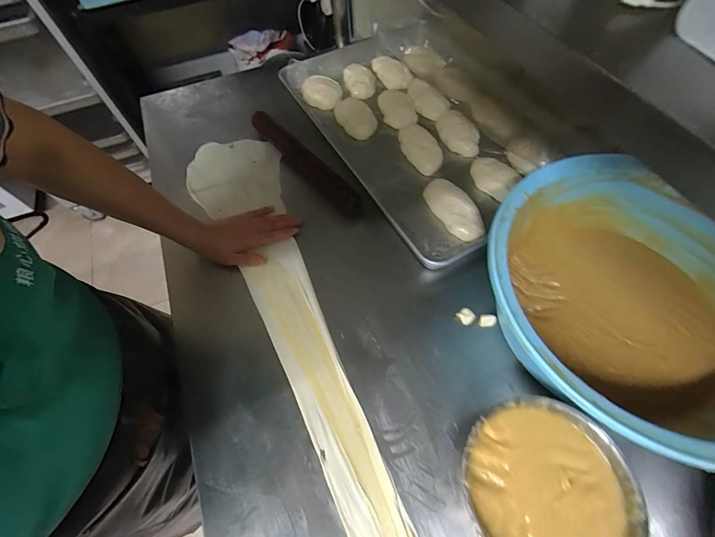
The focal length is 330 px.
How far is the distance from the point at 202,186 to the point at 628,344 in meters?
0.747

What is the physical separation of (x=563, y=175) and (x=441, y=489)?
1.431 ft

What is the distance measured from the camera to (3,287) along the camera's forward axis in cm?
18.7

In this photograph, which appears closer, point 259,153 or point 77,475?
point 77,475

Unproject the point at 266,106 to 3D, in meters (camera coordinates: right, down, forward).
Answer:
(-0.207, -0.369, 0.742)

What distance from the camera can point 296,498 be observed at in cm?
38.2

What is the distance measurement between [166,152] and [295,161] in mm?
401

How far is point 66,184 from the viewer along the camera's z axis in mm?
379

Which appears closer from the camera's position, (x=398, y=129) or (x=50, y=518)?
(x=50, y=518)

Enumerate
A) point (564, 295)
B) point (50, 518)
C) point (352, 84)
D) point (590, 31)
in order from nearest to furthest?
point (50, 518), point (590, 31), point (564, 295), point (352, 84)

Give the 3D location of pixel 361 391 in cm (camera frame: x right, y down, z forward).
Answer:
(0.6, 16.5, 43.6)

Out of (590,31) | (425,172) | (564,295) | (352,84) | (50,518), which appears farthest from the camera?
(352,84)

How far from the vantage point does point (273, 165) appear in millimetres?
658

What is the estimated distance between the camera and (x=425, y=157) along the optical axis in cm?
61.5

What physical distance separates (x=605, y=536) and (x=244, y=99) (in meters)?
0.965

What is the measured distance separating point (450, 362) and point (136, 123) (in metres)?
1.651

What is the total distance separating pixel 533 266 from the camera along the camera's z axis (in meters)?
0.498

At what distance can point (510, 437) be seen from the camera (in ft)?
1.163

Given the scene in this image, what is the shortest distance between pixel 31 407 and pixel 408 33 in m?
0.974

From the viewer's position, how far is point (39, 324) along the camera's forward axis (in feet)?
0.684

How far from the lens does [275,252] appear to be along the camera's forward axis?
545 millimetres

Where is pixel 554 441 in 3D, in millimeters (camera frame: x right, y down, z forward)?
(213, 187, 352)

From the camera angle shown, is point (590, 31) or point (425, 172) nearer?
point (590, 31)
